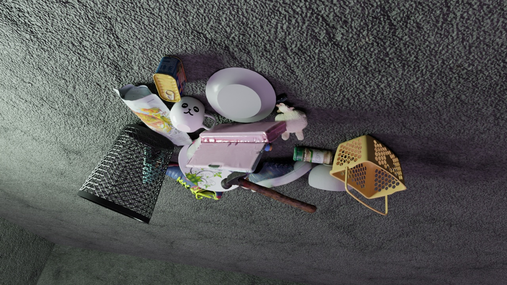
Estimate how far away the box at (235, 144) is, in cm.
91.1
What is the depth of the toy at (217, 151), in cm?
108.9
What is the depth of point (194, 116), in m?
0.924
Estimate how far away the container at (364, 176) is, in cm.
97.0
